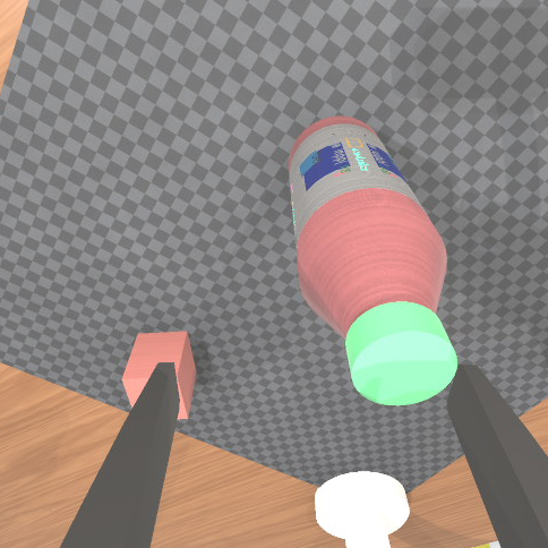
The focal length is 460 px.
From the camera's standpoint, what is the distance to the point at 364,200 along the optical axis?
0.17 m

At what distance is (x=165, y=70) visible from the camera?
24.0cm

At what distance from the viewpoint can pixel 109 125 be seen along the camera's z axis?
25.5cm

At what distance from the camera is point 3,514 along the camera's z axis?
18.98 inches

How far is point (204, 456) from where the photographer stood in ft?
1.40

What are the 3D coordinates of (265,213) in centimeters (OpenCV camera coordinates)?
(-0.5, -3.8, 28.7)

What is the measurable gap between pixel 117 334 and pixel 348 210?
0.783 ft

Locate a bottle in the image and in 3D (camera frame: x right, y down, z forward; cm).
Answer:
(370, 262), at (3.1, -0.4, 14.9)

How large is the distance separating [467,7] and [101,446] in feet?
1.40

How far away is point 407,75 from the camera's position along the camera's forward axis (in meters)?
0.24

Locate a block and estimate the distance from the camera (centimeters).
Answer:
(161, 351), 32.3 centimeters

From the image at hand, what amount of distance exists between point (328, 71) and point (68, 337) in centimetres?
25.9

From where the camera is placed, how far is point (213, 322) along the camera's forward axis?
33.5cm

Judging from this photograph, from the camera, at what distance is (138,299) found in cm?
32.3

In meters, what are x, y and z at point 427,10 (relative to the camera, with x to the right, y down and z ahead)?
(0.075, -0.129, 0.226)

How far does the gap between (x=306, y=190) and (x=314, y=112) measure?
0.07 m
